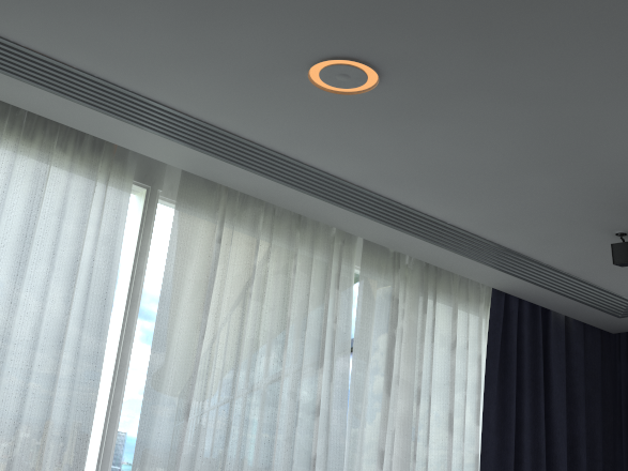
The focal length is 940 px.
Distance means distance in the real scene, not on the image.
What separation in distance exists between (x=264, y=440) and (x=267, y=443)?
0.8 inches

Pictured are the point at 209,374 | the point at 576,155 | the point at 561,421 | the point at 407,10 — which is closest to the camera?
the point at 407,10

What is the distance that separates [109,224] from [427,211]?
57.1 inches

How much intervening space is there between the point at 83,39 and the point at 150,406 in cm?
158

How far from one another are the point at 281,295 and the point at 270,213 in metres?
0.41

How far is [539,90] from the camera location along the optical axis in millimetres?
3238

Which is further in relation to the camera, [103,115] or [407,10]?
[103,115]

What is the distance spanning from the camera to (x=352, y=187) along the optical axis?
423 centimetres

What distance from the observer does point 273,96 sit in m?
3.47

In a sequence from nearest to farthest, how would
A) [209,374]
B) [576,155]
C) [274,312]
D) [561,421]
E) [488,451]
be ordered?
[576,155] < [209,374] < [274,312] < [488,451] < [561,421]

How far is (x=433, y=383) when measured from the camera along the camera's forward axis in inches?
201

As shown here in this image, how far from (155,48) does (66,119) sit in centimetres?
80

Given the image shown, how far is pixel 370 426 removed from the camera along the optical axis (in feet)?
15.5

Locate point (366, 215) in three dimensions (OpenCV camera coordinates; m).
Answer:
(0.25, -0.10, 4.52)

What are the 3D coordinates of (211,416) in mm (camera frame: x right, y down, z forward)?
(-451, 788, 4179)

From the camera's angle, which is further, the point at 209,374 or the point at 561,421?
the point at 561,421

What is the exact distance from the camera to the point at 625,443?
5.78 metres

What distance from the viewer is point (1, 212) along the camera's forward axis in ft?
12.3

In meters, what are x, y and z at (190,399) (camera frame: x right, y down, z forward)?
(-0.52, 0.69, 4.02)

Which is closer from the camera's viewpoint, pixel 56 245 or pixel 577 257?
pixel 56 245

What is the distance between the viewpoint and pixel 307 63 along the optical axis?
3.21 meters

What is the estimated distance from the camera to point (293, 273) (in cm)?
454

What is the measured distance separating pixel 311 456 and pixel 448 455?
89 centimetres
